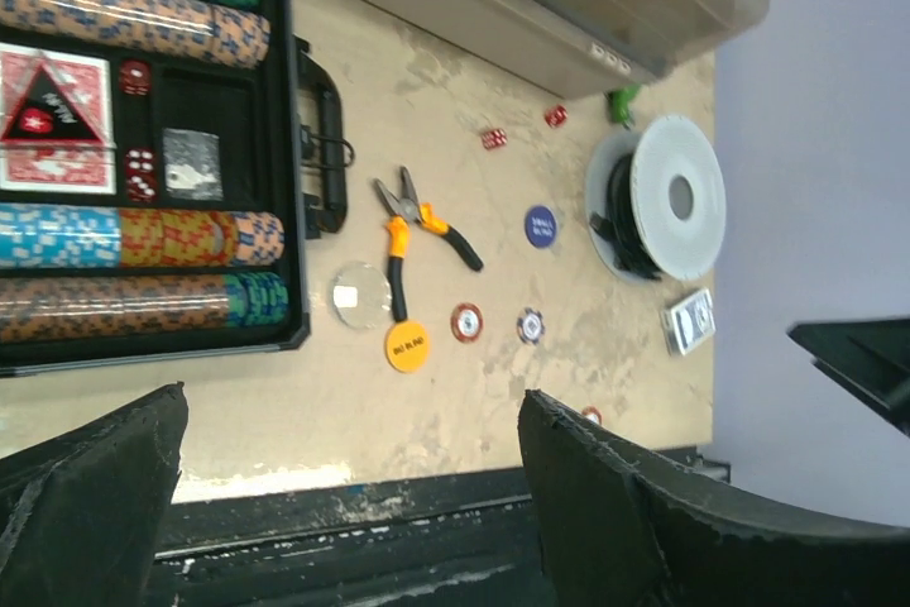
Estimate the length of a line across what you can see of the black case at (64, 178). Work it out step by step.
True span ~ 21.2 cm
Edge pixels: (58, 38), (74, 366)
Apparent span = sqrt((74 - 58)**2 + (366 - 38)**2) = 328 px
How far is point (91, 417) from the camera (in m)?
0.374
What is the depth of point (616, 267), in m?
0.675
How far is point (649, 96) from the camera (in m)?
0.727
